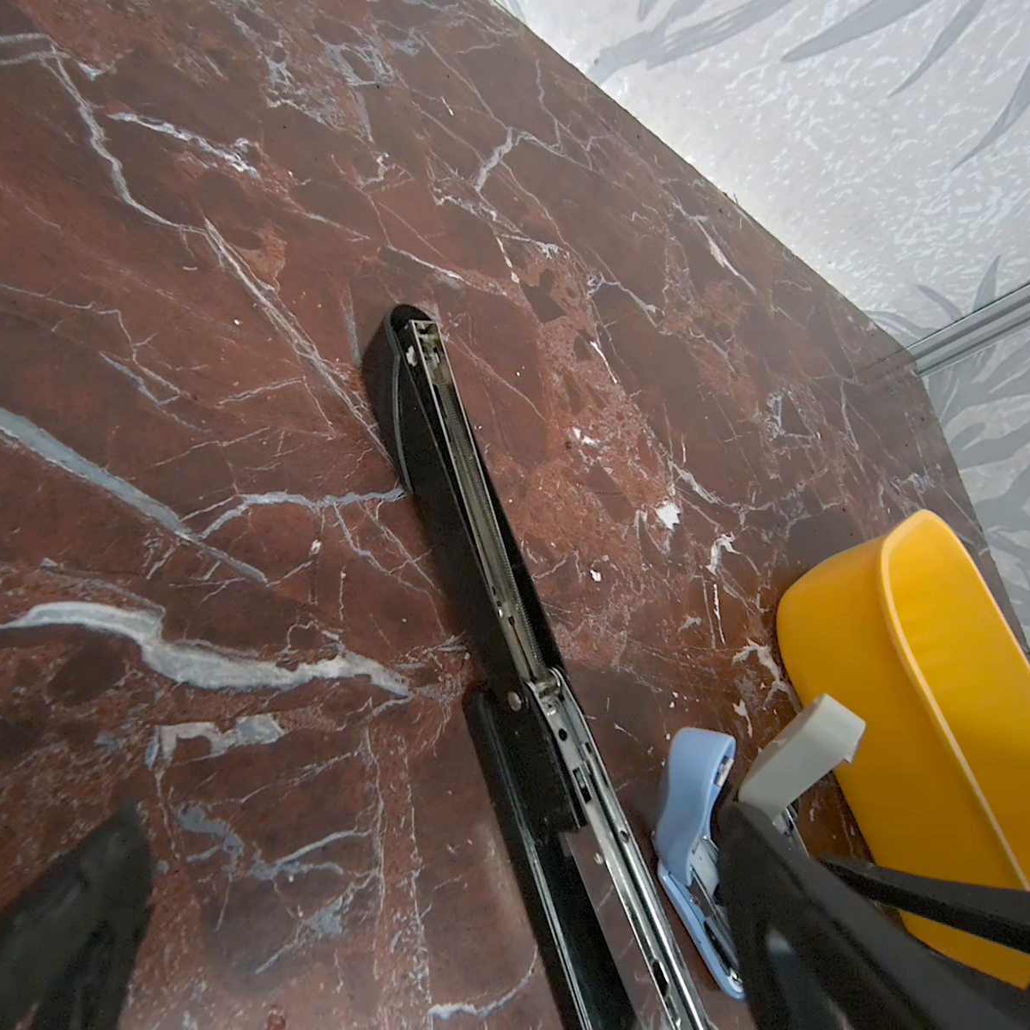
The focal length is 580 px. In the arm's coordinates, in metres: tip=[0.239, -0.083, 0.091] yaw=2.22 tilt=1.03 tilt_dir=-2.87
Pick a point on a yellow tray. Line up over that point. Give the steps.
Yellow tray: pixel (970, 791)
Spot straight below the gripper: (260, 835)
Offset right in the picture ~ 0.299 m
Offset up in the picture ~ 0.012 m
Picture right, in the arm's axes = (cos(yaw), sin(yaw)) = (cos(2.22), sin(2.22)) = (-0.605, 0.797)
Picture up, in the arm's axes = (-sin(yaw), cos(yaw)) = (-0.797, -0.605)
Move = offset right * picture right + offset up * picture up = 0.299 * (-0.605, 0.797) + 0.012 * (-0.797, -0.605) = (-0.190, 0.231) m
Target = tip + move = (0.239, -0.083) + (-0.190, 0.231) = (0.049, 0.148) m
Length of the move = sqrt((-0.190)**2 + 0.231**2) = 0.299 m
Lined up to begin with (within 0.02 m)? 0.299 >= 0.02, so no
